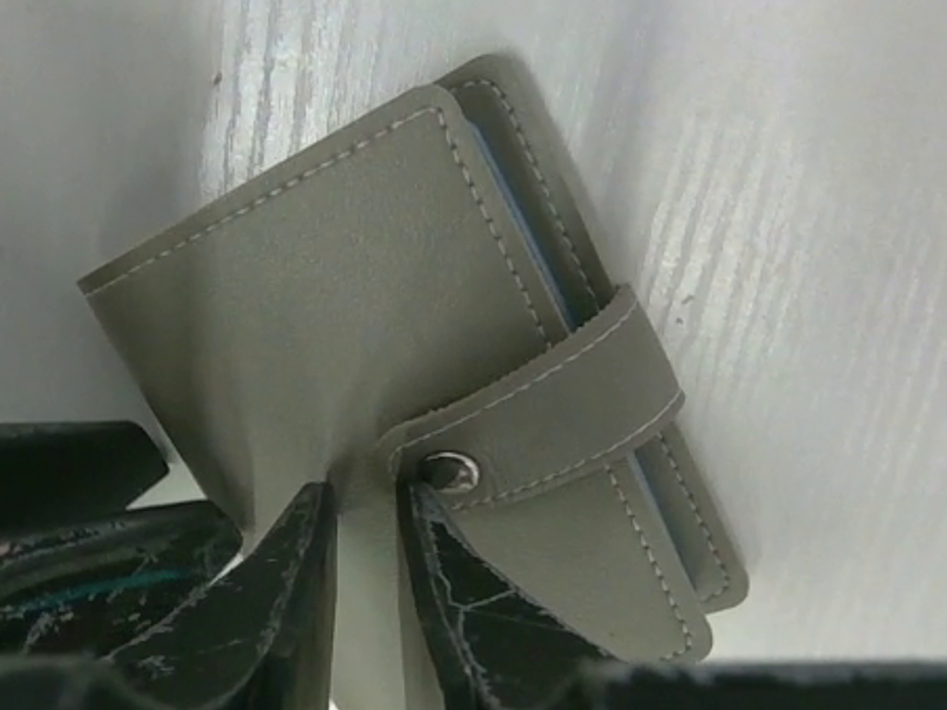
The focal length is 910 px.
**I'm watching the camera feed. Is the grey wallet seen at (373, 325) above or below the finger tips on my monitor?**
The grey wallet seen at (373, 325) appears above the finger tips in the 2D image.

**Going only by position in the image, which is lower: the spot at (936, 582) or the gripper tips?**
The spot at (936, 582) is lower in the image.

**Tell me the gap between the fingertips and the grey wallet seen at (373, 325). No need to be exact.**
My estimate: 29 mm.

